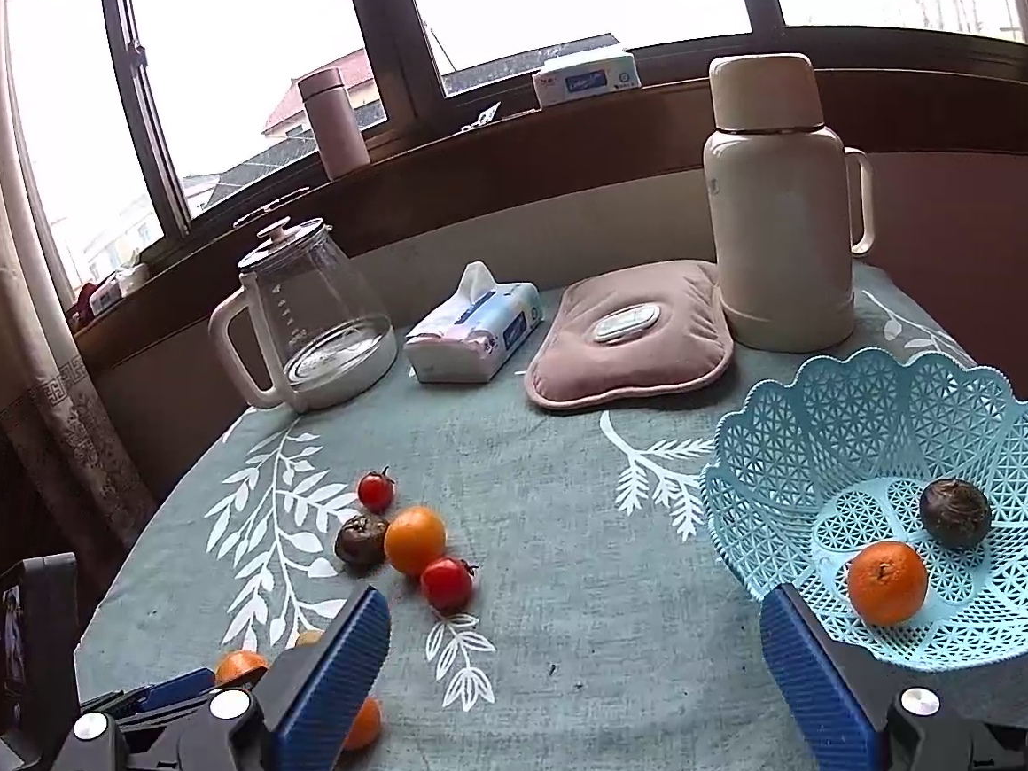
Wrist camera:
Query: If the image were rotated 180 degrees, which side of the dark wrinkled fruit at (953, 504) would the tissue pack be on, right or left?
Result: right
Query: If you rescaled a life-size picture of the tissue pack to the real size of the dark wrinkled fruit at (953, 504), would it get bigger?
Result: no
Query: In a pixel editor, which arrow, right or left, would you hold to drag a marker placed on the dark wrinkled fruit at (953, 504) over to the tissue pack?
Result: left
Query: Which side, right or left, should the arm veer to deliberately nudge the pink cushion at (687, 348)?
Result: right
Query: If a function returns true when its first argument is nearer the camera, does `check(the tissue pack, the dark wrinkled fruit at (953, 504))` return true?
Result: no
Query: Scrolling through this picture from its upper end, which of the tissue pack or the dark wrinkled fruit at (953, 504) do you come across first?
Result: the tissue pack
